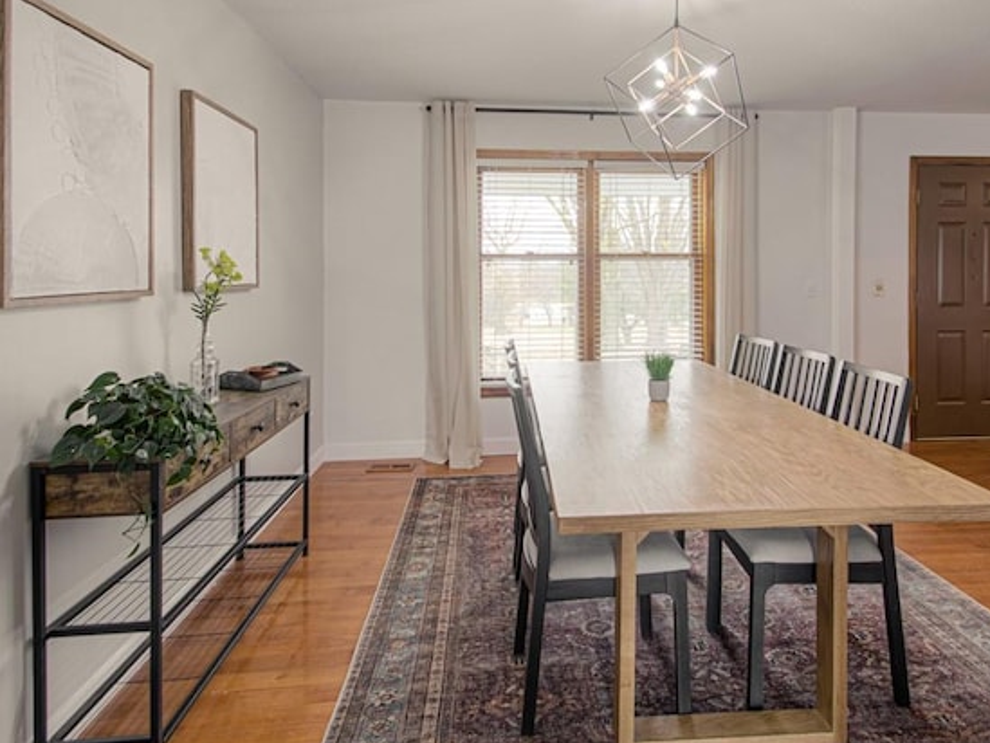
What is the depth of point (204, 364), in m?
2.469
